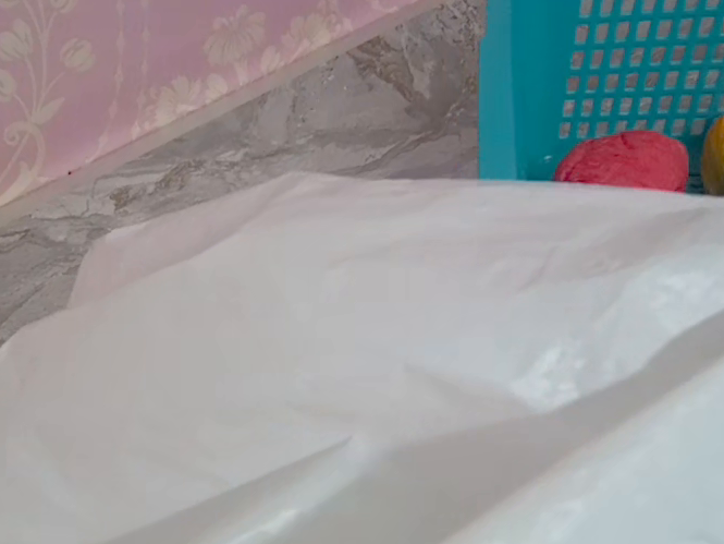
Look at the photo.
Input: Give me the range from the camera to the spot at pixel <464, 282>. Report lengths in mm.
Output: The depth is 144 mm.
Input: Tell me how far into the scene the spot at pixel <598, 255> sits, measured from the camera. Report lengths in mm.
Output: Close to 141 mm.
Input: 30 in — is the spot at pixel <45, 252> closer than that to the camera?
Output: Yes
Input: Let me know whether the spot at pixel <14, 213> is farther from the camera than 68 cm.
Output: No
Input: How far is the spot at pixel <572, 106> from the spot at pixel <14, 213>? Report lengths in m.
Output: Straight line: 0.377 m.
